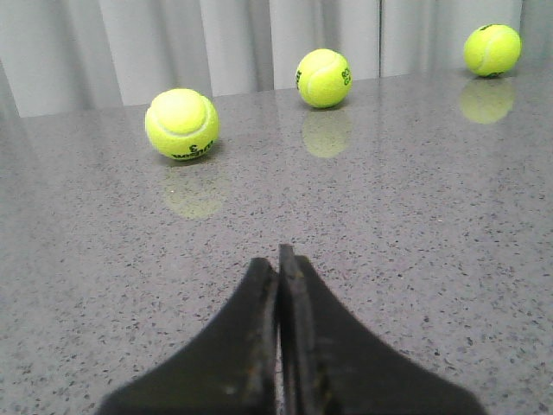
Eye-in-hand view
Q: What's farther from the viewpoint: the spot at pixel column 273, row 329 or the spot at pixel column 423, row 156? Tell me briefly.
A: It would be the spot at pixel column 423, row 156.
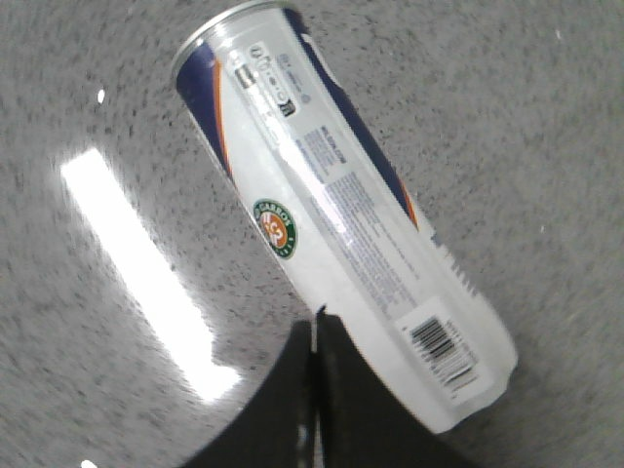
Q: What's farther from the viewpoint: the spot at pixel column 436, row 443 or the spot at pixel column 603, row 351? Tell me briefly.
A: It would be the spot at pixel column 603, row 351.
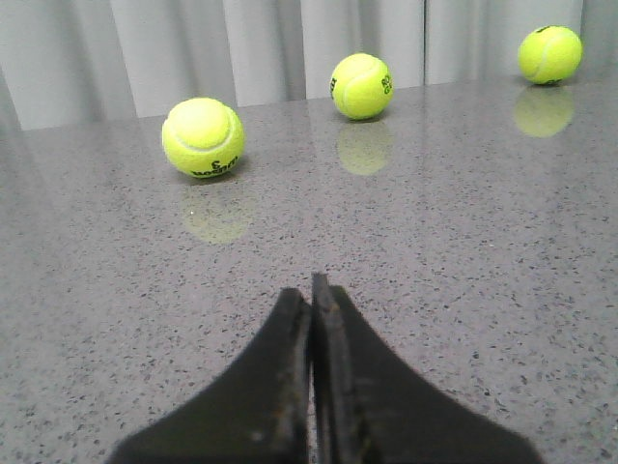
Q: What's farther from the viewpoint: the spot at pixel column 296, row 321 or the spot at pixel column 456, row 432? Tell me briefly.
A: It would be the spot at pixel column 296, row 321.
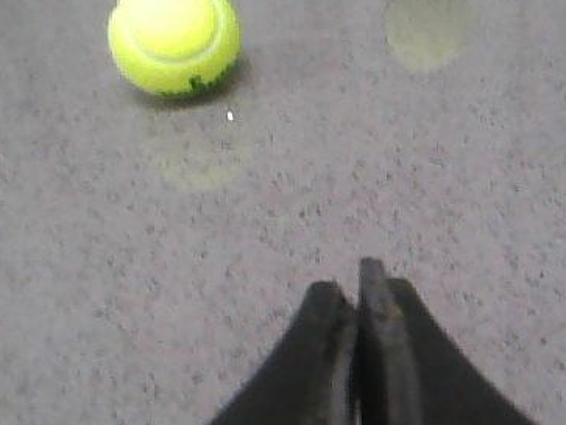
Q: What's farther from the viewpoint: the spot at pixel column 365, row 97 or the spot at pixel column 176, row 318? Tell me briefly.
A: It would be the spot at pixel column 365, row 97.
